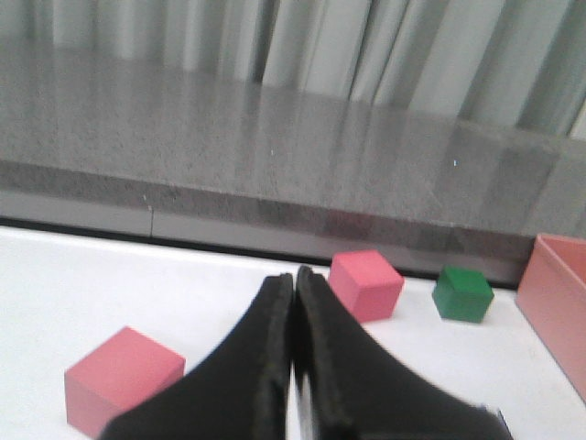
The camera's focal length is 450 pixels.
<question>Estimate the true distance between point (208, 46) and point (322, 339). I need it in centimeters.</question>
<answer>112.3 cm</answer>
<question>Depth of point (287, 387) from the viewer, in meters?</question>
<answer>0.092 m</answer>
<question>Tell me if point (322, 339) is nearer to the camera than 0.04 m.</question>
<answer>no</answer>
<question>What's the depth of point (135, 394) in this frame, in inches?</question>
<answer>12.6 in</answer>
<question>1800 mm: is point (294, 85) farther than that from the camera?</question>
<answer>no</answer>
